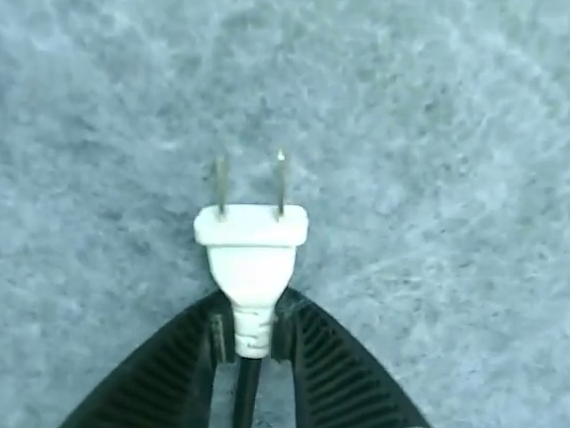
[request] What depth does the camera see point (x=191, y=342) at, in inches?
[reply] 4.0
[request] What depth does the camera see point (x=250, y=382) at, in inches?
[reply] 5.0
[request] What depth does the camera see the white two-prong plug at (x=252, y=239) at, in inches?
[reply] 4.3
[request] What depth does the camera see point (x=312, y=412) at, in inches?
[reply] 3.5
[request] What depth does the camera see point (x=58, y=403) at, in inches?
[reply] 6.1
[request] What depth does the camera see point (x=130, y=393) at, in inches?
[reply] 3.5
